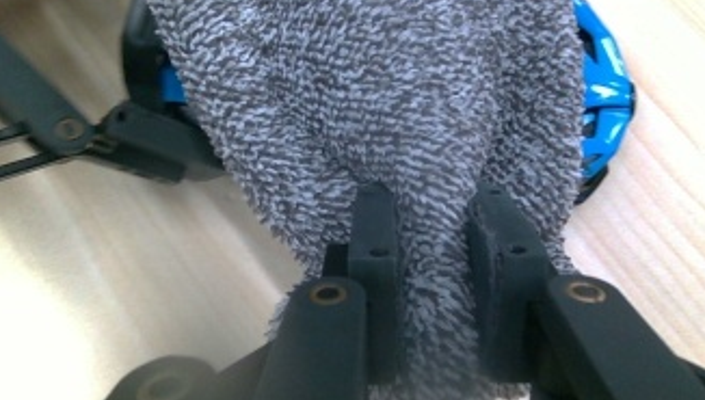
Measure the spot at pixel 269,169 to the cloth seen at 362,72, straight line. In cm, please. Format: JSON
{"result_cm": 2.9}

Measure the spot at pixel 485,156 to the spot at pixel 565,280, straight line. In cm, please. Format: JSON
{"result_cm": 3.8}

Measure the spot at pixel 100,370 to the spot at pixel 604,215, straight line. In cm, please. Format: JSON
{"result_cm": 16.0}

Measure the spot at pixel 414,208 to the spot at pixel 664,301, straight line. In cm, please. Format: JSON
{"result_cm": 10.0}

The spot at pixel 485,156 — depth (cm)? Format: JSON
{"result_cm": 10.2}

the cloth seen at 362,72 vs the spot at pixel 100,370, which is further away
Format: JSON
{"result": "spot at pixel 100,370"}

